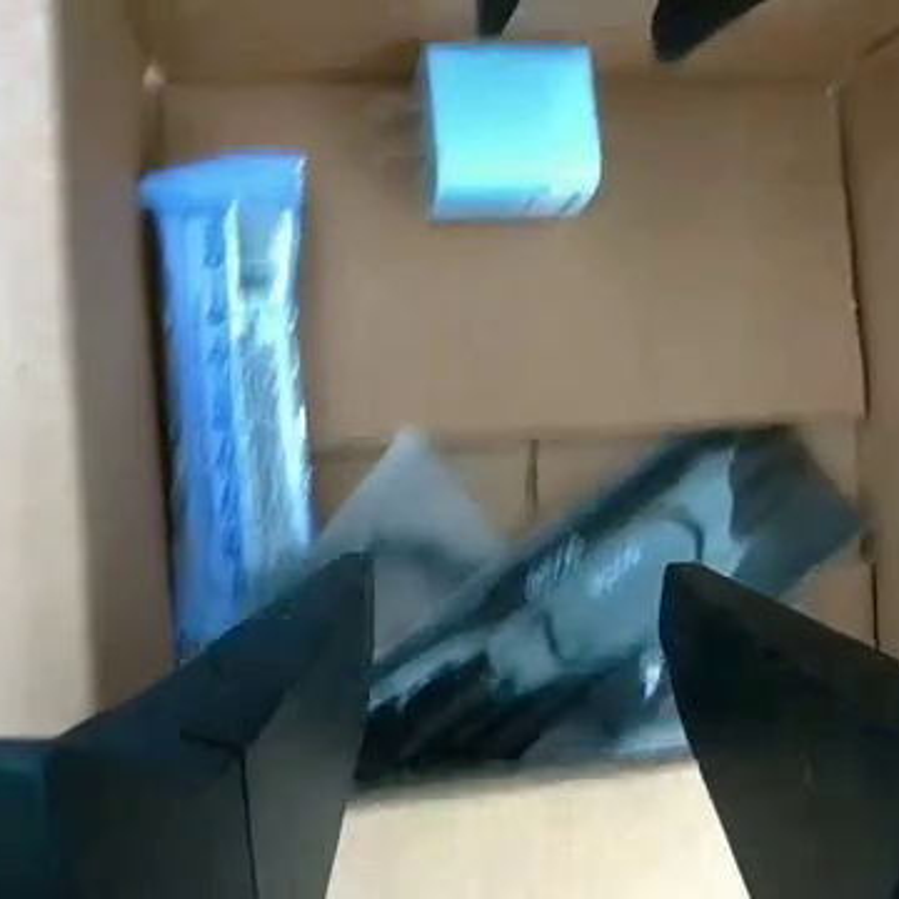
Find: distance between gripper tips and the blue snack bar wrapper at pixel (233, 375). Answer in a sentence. The blue snack bar wrapper at pixel (233, 375) sits 11.7 cm from the gripper's fingertips.
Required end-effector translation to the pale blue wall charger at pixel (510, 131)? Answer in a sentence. The fingertips will meet the pale blue wall charger at pixel (510, 131) after a gripper-frame move of 1.1 cm to the right, 6.4 cm up and 12.9 cm forward.
